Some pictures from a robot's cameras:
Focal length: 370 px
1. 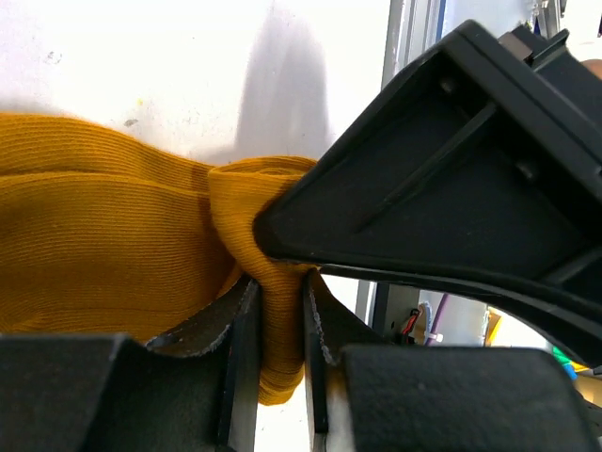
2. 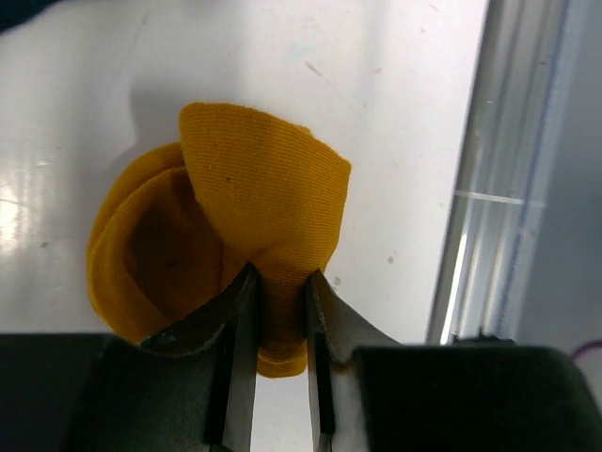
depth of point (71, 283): 5.3 in
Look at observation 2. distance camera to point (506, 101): 9.7 in
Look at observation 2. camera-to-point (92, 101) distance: 5.1 in
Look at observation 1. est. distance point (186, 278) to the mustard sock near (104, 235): 1.3 in
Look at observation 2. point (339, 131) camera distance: 7.2 in
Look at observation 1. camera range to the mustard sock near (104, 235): 4.1 in
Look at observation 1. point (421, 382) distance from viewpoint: 1.3 in
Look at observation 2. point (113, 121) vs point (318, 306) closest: point (318, 306)
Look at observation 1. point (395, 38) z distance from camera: 9.5 in
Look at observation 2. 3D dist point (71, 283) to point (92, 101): 2.6 in
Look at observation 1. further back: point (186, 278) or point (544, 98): point (186, 278)
